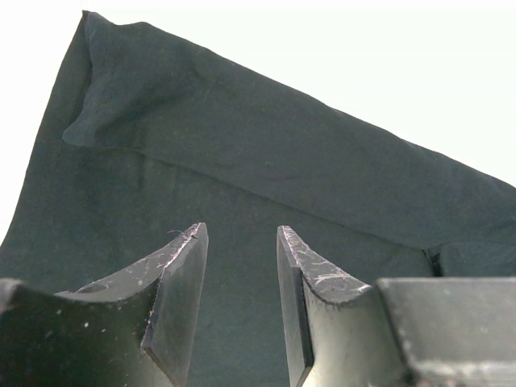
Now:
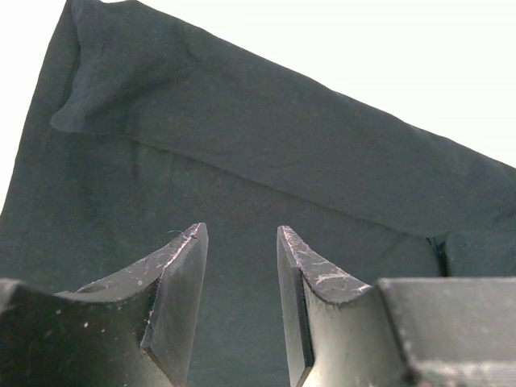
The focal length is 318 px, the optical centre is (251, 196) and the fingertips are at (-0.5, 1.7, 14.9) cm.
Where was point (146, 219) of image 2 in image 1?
[150, 230]
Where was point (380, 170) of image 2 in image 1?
[376, 183]
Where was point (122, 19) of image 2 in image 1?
[132, 40]
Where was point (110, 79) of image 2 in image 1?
[120, 96]
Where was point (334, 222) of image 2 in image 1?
[332, 233]
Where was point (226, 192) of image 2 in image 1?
[228, 204]
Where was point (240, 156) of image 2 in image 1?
[242, 170]
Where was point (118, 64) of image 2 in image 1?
[128, 82]
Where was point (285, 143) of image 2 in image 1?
[285, 157]
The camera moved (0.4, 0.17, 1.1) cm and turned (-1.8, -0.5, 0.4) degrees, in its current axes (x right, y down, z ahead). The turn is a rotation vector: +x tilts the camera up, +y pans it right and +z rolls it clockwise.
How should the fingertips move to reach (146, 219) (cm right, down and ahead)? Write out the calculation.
Match in image 1: (150, 230)
Lens distortion: small
Corrected for the turn = (150, 230) rotated by (1.8, 0.5, -0.4) degrees = (154, 221)
Parallax in x = 154 - 146 = 8 px, too small to triangulate
Depth by eye ≈ 28.5 cm
Right of the camera = (x - centre x) * depth / focal length = (146 - 251) * 28.5 / 318 = -9.4 cm
Down from the camera = (y - centre y) * depth / focal length = (219 - 196) * 28.5 / 318 = 2.1 cm
From the fingertips = (right, down, depth) - fingertips = (-9.4, 2.1, 28.5) - (-0.5, 1.7, 14.9) = (-8.9, 0.4, 13.6) cm
Between the fingers? no
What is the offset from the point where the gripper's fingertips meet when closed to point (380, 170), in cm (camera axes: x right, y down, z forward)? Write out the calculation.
Match in image 1: (376, 183)
Lens distortion: small
Corrected for the turn = (376, 183) rotated by (1.8, 0.5, -0.4) degrees = (379, 172)
Parallax in y = 172 - 170 = 2 px, too small to triangulate
Depth by eye ≈ 34.9 cm
Right of the camera = (x - centre x) * depth / focal length = (380 - 251) * 34.9 / 318 = 14.2 cm
Down from the camera = (y - centre y) * depth / focal length = (170 - 196) * 34.9 / 318 = -2.9 cm
From the fingertips = (right, down, depth) - fingertips = (14.2, -2.9, 34.9) - (-0.5, 1.7, 14.9) = (14.7, -4.6, 20.0) cm
Between the fingers? no
